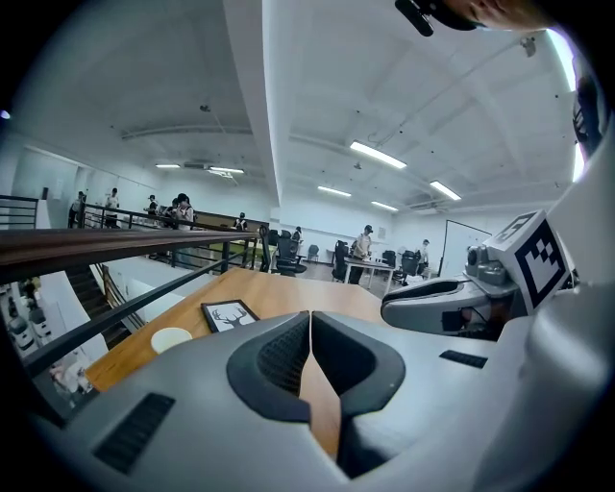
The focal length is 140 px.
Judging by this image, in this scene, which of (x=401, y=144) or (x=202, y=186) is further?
(x=202, y=186)

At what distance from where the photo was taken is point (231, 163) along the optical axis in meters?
4.47

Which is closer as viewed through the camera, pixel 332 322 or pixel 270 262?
pixel 332 322

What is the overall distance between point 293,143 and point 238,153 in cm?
183.6

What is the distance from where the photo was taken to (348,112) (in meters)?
2.23

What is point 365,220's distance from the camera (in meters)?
5.84

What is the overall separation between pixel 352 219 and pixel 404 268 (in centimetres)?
308.9

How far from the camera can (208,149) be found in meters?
3.57

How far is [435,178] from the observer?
3398 mm

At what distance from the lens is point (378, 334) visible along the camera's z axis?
0.204ft

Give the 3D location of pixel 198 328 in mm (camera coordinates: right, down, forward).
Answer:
(-302, 234, 308)

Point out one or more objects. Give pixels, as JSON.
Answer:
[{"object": "yellow cup", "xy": [171, 339]}]

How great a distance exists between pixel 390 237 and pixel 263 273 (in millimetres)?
6363

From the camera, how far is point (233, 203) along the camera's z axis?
17.183 ft

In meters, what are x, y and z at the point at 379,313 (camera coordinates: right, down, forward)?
(0.353, 0.355, 0.644)

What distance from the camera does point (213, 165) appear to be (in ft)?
13.61

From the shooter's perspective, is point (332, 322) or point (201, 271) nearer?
point (332, 322)

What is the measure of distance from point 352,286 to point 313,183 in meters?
5.29
